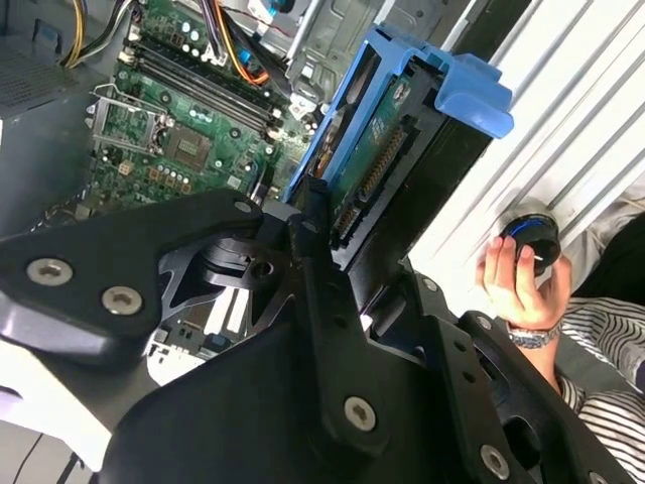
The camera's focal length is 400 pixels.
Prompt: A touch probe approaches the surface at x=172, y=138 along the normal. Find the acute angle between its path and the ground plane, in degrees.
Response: 86 deg

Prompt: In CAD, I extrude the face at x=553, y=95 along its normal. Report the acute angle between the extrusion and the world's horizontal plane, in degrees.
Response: 90 deg

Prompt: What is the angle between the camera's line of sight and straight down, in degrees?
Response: 32 deg

